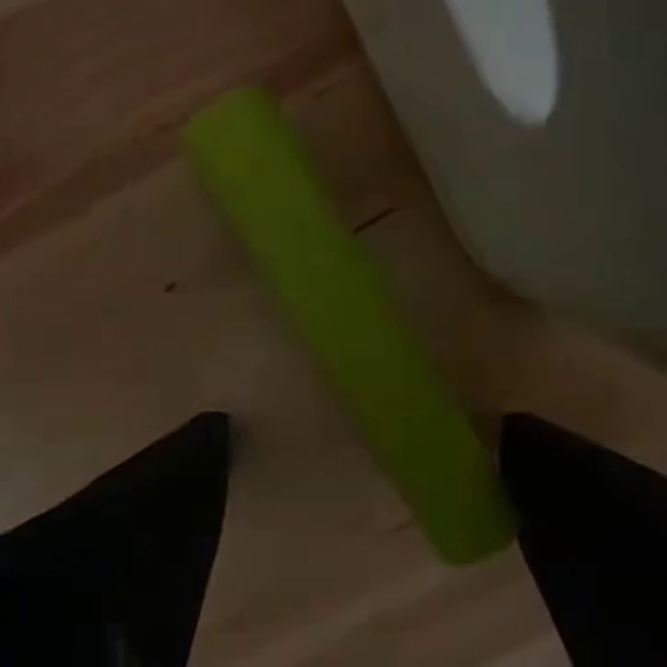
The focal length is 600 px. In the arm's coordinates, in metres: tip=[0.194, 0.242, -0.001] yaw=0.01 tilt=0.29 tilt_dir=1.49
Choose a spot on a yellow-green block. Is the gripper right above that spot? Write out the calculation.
Yellow-green block: at (338, 317)
Spot straight below the gripper: (369, 443)
Error right in the picture ≈ -0.007 m
Error up in the picture ≈ 0.023 m
Picture right, in the arm's axes = (cos(yaw), sin(yaw)) = (cos(0.01), sin(0.01)) = (1.000, 0.010)
Picture up, in the arm's axes = (-sin(yaw), cos(yaw)) = (-0.010, 1.000)
Move = error right · picture right + error up · picture up = -0.007 · (1.000, 0.010) + 0.023 · (-0.010, 1.000) = (-0.007, 0.023) m
Target = tip + move = (0.194, 0.242) + (-0.007, 0.023) = (0.187, 0.265) m
Length of the move = √((-0.007)² + 0.023²) = 0.024 m
Lined up (within 0.02 m)? 0.024 ≥ 0.02, so no
